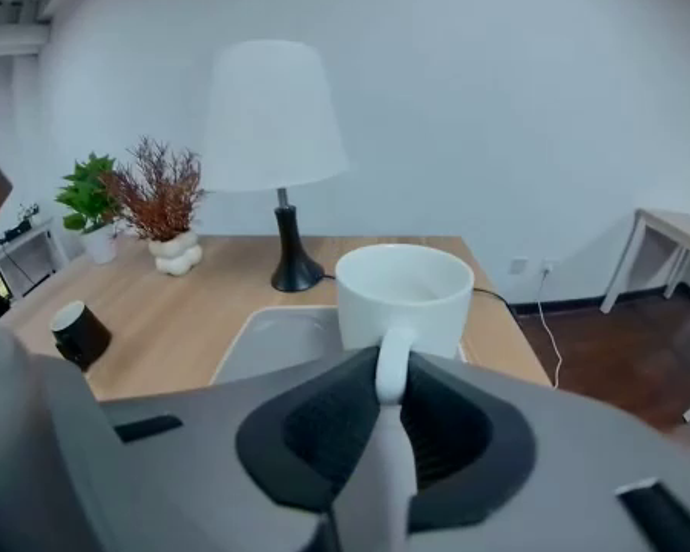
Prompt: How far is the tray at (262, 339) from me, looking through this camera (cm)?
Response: The camera is 24.4 cm from the tray at (262, 339).

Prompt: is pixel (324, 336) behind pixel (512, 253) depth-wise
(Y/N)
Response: N.

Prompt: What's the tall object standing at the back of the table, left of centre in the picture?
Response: a table lamp with a white shade

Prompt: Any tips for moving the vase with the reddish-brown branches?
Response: Grip the white vase low on its body and move slowly so the thin branches don't snag or snap.

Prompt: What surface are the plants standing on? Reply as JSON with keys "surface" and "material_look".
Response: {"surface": "table", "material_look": "light wood"}

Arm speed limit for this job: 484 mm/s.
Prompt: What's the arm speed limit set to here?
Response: The arm speed limit is 484 mm/s.

